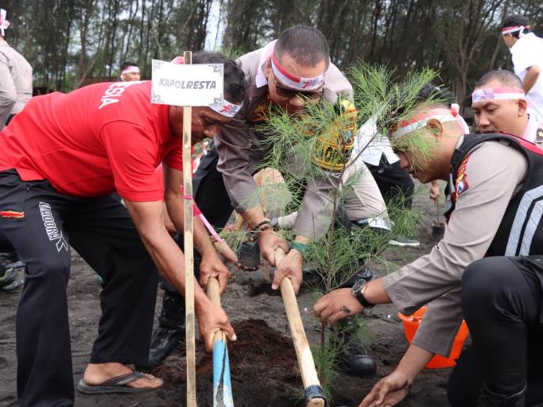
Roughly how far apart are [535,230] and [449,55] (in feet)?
49.9

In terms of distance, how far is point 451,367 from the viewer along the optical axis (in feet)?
10.0

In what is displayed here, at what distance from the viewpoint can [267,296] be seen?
13.9 ft

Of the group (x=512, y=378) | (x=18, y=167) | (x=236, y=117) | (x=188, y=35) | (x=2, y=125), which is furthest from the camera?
(x=188, y=35)

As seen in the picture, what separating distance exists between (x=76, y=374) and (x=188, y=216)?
1.44 m

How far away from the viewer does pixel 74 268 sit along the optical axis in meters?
4.82

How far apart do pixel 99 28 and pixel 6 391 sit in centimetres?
1430

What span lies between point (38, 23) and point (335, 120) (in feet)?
45.6

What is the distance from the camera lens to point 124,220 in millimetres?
2689

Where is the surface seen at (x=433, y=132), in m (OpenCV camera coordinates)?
(0.66, -0.29, 2.19)

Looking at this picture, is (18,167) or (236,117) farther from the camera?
(236,117)

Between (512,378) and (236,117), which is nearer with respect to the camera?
(512,378)

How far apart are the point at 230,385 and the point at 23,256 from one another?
0.99m

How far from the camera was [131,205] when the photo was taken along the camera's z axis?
7.10ft

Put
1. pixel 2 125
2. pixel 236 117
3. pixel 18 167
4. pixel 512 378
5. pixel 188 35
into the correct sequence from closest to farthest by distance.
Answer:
pixel 512 378, pixel 18 167, pixel 236 117, pixel 2 125, pixel 188 35

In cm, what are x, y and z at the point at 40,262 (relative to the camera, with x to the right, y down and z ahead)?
(-91, 23, 217)

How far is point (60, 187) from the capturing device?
8.00 ft

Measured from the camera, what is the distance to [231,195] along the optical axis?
293 centimetres

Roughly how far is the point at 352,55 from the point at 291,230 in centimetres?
1436

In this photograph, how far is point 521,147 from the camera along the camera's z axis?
79.8 inches

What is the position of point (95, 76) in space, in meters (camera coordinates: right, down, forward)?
(-5.01, -3.60, 15.48)

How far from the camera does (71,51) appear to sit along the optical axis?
15683 mm

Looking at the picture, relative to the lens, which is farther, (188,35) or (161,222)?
(188,35)
